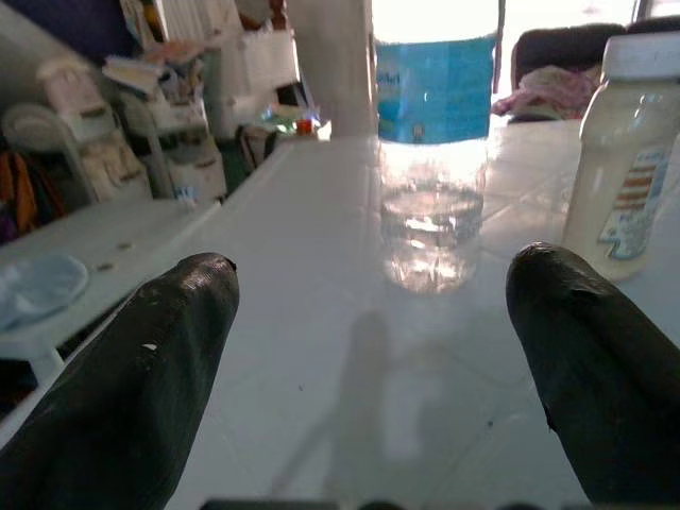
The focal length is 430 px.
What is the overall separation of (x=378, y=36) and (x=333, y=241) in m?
0.179

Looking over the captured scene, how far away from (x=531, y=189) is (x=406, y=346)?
0.941 ft

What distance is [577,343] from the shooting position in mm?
71

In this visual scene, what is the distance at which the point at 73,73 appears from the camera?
126.7 centimetres

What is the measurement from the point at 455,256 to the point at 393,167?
6.8 centimetres

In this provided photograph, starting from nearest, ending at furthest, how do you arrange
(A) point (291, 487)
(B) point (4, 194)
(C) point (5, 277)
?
(A) point (291, 487) → (C) point (5, 277) → (B) point (4, 194)

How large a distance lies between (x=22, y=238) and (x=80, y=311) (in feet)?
1.559

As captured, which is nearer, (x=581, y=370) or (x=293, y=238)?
(x=581, y=370)

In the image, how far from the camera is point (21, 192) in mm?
1145

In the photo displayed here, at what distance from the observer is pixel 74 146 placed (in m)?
1.301

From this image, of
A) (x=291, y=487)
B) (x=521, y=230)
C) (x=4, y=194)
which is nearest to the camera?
(x=291, y=487)

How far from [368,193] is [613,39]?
10.87 inches

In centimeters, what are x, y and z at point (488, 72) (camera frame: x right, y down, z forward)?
(7.4, -9.3, 22.1)

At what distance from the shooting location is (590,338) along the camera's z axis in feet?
0.222

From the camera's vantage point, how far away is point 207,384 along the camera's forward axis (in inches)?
3.40

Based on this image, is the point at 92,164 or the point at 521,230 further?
the point at 92,164

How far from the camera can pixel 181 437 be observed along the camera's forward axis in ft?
0.237

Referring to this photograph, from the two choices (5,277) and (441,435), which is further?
(5,277)

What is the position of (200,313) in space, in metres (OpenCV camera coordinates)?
(-0.027, 0.011, 0.081)

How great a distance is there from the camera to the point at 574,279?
7.8 cm

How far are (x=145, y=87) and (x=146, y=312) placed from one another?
1467 mm

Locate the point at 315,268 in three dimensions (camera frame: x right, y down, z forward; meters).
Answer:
(-0.022, 0.011, 0.320)

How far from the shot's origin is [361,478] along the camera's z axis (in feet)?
0.523
